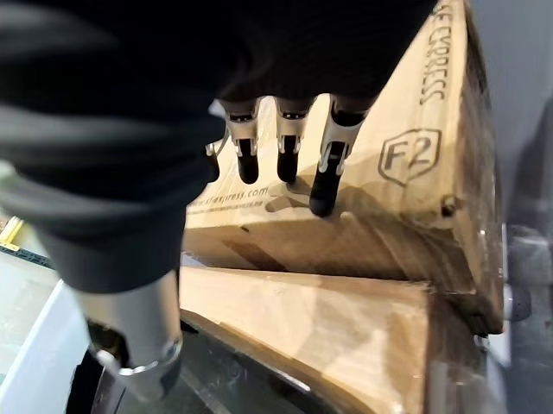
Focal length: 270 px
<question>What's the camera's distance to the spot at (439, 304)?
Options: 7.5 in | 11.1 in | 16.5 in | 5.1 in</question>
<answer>5.1 in</answer>
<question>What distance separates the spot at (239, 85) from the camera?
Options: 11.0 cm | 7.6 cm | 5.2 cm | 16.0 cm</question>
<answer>7.6 cm</answer>
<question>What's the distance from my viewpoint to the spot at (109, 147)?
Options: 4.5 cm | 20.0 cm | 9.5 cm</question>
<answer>4.5 cm</answer>
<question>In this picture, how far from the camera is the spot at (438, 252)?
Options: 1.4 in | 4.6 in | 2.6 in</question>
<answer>4.6 in</answer>
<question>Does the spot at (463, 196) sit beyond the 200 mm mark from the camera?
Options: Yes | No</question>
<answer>No</answer>
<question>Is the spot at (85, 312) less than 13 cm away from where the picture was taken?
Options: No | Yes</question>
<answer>Yes</answer>
